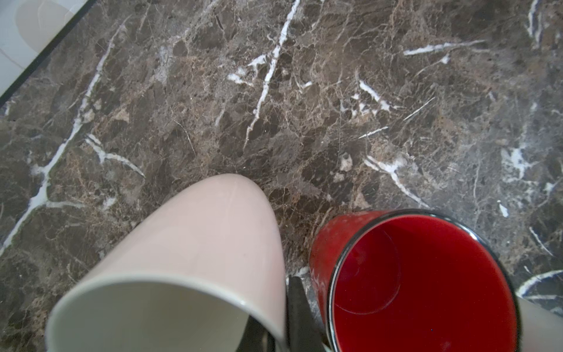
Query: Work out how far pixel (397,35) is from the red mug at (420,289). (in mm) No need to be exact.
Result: 222 millimeters
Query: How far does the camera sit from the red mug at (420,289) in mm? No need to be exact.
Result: 141 millimeters
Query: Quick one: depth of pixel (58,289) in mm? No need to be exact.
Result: 174 millimeters
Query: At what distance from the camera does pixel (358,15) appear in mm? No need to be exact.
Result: 207 millimeters
